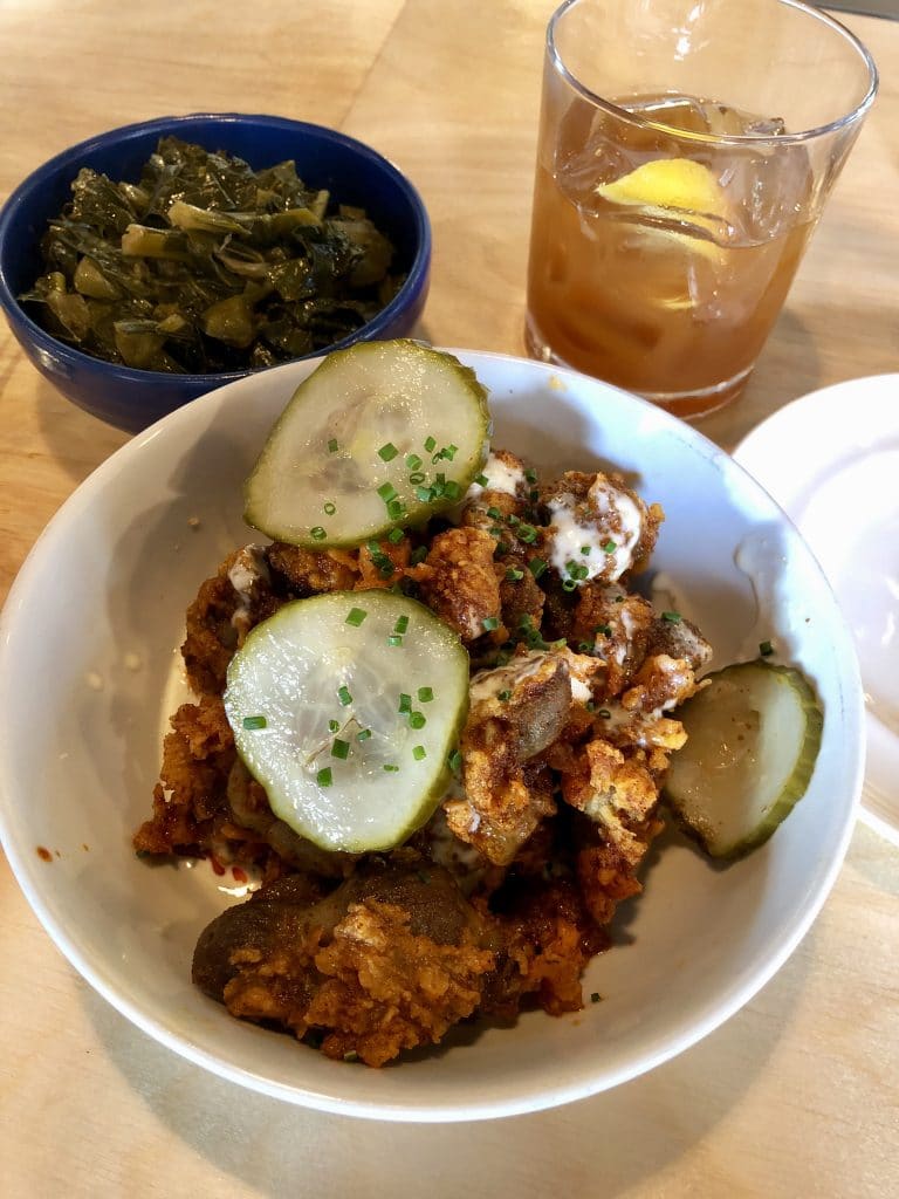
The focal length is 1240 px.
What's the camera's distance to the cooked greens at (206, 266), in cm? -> 36.1
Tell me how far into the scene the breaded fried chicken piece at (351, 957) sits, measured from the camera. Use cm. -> 24.3
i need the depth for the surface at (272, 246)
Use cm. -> 36.8
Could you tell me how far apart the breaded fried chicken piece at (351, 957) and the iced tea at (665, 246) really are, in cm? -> 20.1
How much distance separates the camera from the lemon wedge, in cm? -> 32.2
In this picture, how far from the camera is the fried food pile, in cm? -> 25.4
